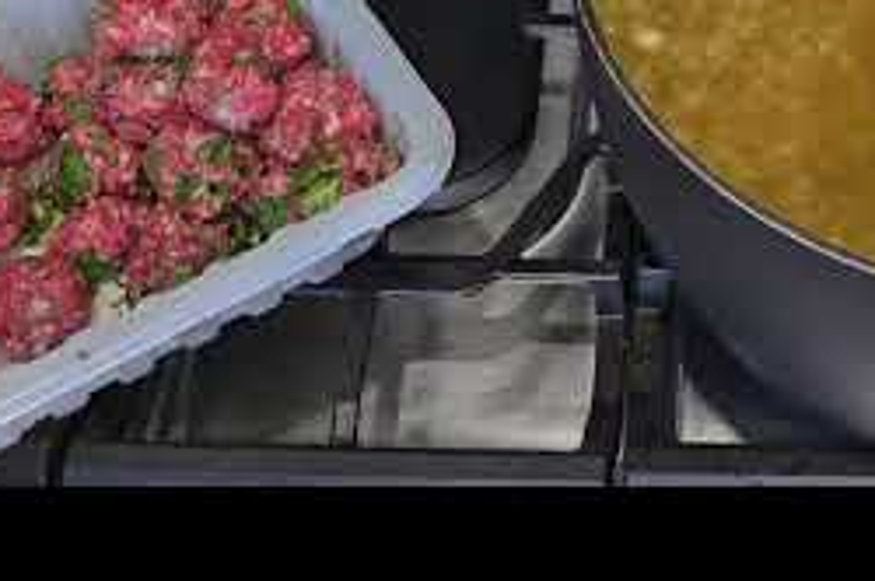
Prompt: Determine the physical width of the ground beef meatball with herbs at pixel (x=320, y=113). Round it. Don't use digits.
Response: Four centimetres

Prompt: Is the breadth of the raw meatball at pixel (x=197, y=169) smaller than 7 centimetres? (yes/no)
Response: Yes

